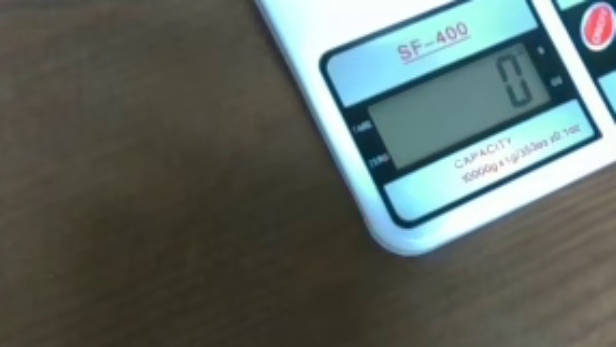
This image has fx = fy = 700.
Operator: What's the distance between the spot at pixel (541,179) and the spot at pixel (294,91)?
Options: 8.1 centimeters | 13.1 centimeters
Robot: 8.1 centimeters
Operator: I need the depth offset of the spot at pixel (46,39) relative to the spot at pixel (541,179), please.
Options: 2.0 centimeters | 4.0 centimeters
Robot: 4.0 centimeters
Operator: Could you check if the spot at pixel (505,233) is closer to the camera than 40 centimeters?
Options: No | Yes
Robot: Yes
